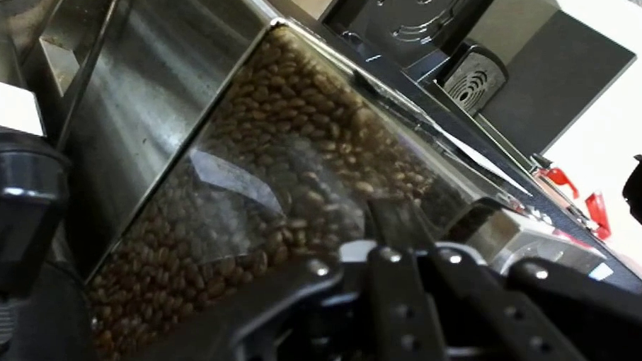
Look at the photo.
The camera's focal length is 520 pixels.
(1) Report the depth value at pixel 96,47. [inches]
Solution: approximately 14 in
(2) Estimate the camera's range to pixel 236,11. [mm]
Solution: approximately 284 mm
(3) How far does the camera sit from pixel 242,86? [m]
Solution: approximately 0.27 m
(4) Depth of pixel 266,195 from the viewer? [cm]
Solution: approximately 24 cm
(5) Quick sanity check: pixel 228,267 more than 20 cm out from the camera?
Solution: yes
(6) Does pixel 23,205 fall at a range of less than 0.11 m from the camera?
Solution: no
